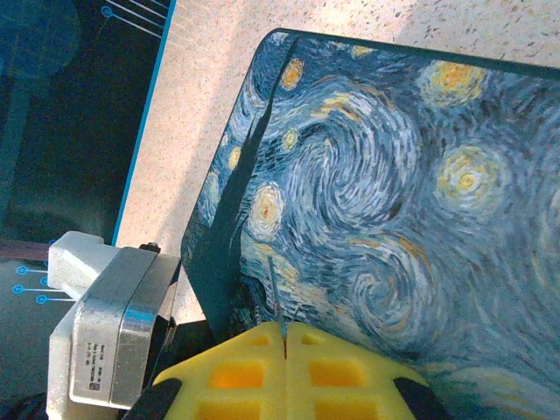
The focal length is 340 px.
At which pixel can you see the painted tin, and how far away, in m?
(394, 192), 0.088 m

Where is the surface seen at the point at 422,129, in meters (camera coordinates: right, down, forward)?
(0.035, -0.021, 0.084)

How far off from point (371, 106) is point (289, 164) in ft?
0.12

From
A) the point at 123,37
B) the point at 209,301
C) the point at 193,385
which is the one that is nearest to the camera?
the point at 193,385

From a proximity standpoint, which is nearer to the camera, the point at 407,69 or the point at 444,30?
the point at 407,69

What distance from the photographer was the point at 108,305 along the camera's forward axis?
0.341ft

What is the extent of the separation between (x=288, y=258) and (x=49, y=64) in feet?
2.15

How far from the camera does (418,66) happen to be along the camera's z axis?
8.8 cm

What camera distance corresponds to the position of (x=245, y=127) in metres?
0.16

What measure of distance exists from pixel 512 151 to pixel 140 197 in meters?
0.55

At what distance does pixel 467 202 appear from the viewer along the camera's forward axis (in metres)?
0.07

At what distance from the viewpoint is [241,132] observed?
0.16m

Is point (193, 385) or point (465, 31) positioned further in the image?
point (465, 31)

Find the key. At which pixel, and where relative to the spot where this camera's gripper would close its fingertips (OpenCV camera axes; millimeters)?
[275, 294], offset (-4, -6, 28)

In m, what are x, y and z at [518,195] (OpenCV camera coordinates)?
(0.046, -0.004, 0.066)

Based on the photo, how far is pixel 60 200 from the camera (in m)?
0.62

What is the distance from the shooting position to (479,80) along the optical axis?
0.07 m

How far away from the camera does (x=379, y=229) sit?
0.09m

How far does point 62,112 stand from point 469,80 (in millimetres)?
689
